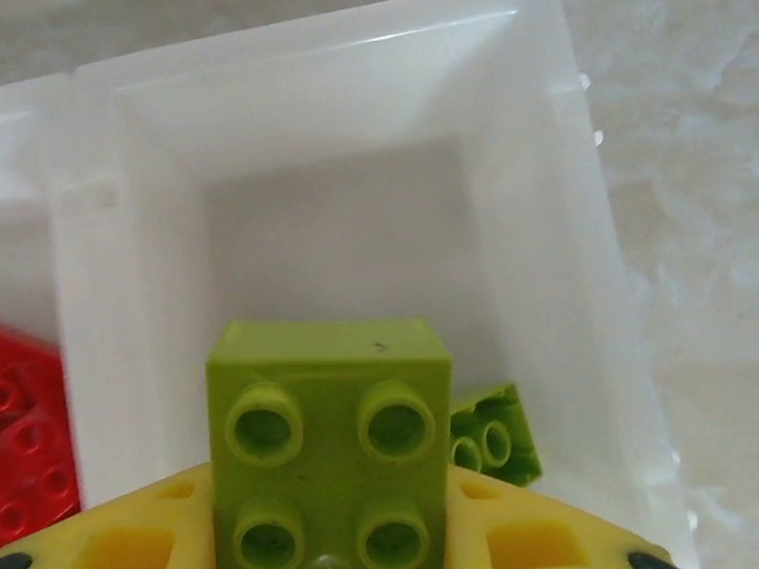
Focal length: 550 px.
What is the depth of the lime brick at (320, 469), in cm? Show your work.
True size ≈ 3.0 cm
Edge pixels: (212, 469), (445, 469)
Size in the image = 445 − 212 = 233 px
Depth = focal length × true size / size in the image = 550 × 3.0 / 233 = 7.1 cm
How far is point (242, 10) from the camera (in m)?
0.22
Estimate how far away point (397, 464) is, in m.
0.07
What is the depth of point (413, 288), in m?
0.20
